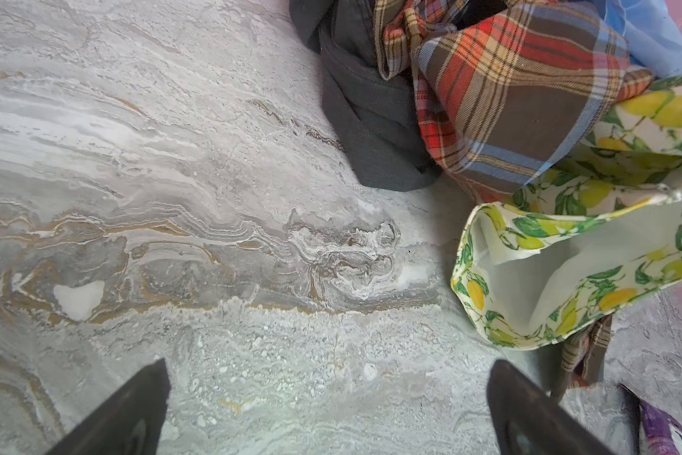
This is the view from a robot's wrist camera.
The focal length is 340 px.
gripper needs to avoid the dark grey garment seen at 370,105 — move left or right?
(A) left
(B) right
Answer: A
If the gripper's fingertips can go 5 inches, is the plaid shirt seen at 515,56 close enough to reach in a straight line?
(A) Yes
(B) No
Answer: B
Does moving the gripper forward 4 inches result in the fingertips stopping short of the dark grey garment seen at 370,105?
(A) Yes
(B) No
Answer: A
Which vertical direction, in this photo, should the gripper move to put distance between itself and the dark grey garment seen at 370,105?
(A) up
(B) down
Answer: B
